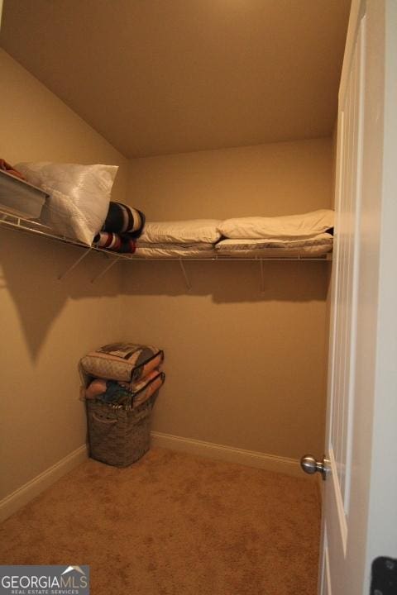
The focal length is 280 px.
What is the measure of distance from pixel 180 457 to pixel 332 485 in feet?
6.07

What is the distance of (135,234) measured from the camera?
81.9 inches

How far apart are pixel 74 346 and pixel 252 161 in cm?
198

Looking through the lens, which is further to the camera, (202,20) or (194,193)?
(194,193)

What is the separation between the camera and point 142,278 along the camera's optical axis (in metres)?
2.51

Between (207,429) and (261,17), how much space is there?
257 centimetres

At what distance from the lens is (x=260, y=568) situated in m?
1.36

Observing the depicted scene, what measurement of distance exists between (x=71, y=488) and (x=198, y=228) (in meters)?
1.91

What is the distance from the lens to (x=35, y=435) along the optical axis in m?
1.79

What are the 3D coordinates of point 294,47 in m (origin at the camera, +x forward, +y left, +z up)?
(1.43, -0.48, 1.26)

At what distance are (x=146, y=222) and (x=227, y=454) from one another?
76.4 inches

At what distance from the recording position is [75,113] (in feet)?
6.61

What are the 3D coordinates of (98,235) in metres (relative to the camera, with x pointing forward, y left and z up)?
(1.78, 0.63, 0.39)

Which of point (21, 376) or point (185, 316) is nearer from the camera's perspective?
point (21, 376)

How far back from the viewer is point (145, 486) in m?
1.90

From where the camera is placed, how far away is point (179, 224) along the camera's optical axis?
6.79 ft

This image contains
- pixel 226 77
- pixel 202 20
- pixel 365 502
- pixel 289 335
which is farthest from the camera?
pixel 289 335

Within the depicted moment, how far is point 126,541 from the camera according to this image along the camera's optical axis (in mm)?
1478

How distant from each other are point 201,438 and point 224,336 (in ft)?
2.83

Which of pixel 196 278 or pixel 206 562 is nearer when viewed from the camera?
pixel 206 562

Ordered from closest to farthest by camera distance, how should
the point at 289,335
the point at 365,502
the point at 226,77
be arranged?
the point at 365,502, the point at 226,77, the point at 289,335

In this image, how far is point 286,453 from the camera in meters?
2.13

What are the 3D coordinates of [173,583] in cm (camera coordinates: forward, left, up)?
(128, 11, -129)
